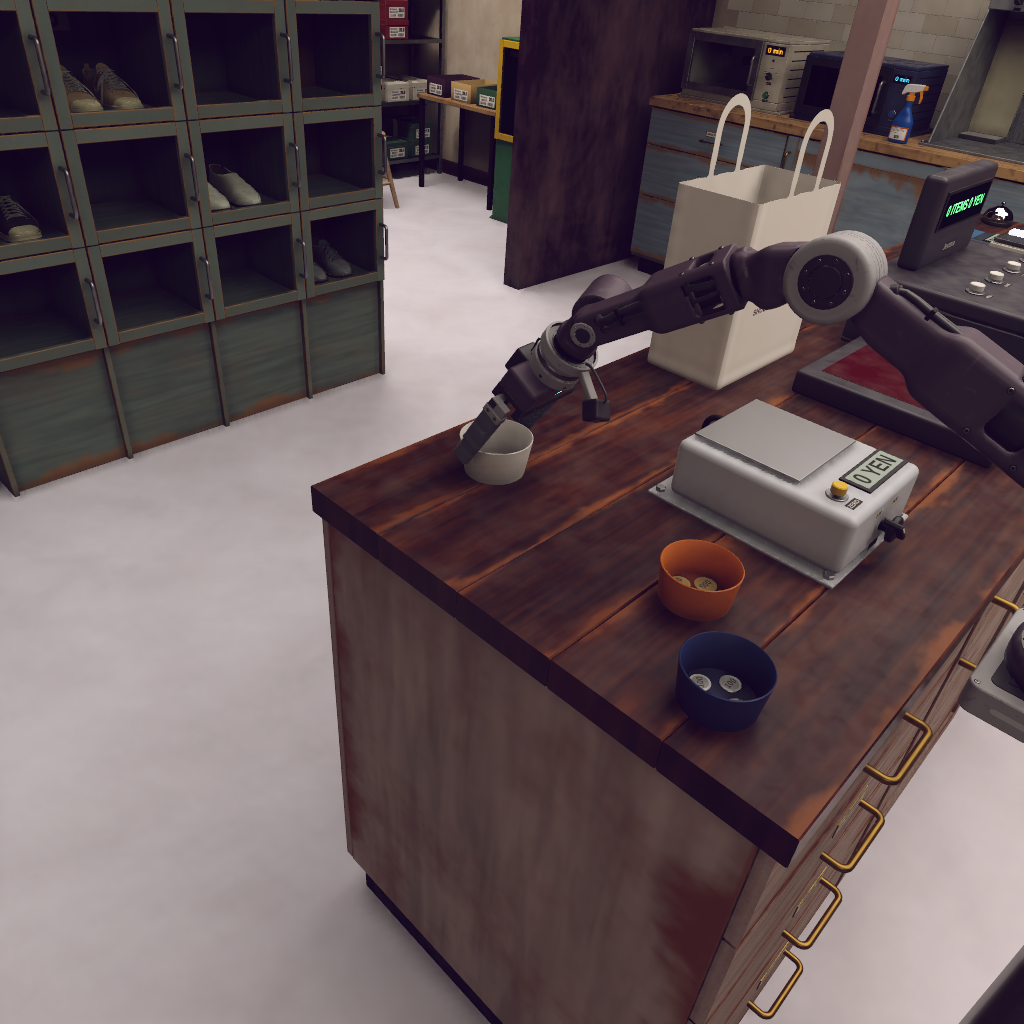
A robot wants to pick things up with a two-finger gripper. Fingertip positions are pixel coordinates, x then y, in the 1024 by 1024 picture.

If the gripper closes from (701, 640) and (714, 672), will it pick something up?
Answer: Yes

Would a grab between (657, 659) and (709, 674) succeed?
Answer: Yes

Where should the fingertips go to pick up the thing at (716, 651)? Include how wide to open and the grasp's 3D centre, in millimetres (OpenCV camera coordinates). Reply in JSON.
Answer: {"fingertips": [[670, 700], [769, 719]], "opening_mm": 90, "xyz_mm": [190, 181, 744]}

